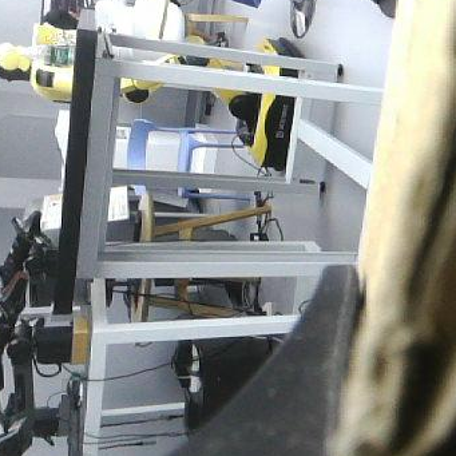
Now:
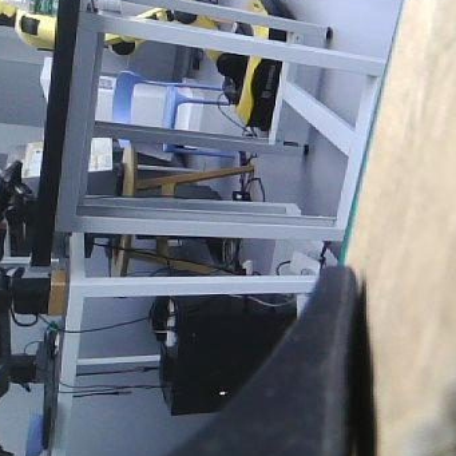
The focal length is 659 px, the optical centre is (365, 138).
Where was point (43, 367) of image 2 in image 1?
[67, 418]
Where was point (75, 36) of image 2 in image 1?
[92, 81]
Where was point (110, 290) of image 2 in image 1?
[133, 336]
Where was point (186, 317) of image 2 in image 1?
[209, 361]
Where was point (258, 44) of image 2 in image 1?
[271, 81]
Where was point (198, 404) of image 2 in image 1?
hidden
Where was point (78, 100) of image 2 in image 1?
[97, 144]
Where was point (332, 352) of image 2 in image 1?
on the gripper
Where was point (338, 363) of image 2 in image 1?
on the gripper
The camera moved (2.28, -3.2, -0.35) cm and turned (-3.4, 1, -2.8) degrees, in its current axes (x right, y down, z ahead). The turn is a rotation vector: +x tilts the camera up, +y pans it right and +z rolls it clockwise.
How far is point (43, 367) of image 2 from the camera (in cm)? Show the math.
In image 1: (67, 418)
Lens distortion: too large to triangulate
Depth ≈ 339.9 cm
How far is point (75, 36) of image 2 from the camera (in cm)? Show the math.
In image 1: (92, 81)
Lens distortion: small
Without the rotation = (92, 81) rotated by (3.4, -1, 2.8) degrees = (80, 27)
Disparity in y = 27 − 36 = -9 px, too small to triangulate
Depth ≈ 230.2 cm
